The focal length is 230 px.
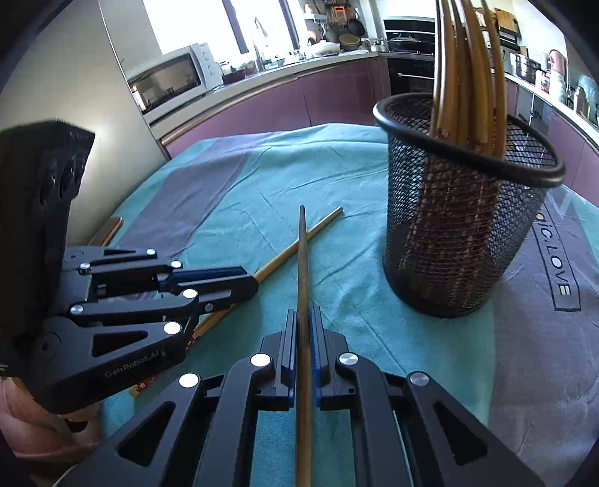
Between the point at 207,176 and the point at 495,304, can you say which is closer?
the point at 495,304

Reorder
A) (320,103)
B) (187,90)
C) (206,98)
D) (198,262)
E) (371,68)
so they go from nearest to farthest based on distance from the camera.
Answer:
1. (198,262)
2. (206,98)
3. (187,90)
4. (320,103)
5. (371,68)

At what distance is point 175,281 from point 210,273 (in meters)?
0.023

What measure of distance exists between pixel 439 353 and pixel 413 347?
1.6 cm

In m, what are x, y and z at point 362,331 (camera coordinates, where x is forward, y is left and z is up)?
(0.120, -0.034, -0.040)

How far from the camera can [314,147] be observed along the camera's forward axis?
0.821ft

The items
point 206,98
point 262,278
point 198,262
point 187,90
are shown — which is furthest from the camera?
point 187,90

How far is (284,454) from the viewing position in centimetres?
8.5

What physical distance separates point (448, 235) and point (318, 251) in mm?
98

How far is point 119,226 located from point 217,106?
0.544 metres

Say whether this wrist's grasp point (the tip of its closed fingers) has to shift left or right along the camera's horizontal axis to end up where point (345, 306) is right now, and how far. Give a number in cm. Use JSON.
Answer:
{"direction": "right", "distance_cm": 2.5}

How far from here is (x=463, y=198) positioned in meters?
0.064

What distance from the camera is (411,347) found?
0.350 feet

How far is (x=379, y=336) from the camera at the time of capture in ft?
0.380

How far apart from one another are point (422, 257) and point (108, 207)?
0.563m

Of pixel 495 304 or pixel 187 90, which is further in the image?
pixel 187 90

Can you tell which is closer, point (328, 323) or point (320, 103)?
point (328, 323)

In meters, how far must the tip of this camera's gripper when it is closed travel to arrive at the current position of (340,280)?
0.036

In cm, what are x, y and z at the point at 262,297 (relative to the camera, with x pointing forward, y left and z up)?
(15.0, 2.5, -2.5)

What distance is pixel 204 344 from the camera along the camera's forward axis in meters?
0.136

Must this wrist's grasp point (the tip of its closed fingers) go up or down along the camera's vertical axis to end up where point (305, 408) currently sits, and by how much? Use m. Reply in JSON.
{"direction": "down", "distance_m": 0.032}

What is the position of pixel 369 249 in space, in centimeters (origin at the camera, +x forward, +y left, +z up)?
(15.4, -4.7, 0.7)

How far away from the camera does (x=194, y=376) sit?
0.221 ft

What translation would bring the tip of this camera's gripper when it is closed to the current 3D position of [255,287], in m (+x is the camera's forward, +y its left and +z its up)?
(0.018, 0.031, 0.018)

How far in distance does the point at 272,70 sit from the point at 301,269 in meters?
1.049

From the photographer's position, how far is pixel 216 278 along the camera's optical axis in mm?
130

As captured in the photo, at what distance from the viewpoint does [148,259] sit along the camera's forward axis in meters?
0.132
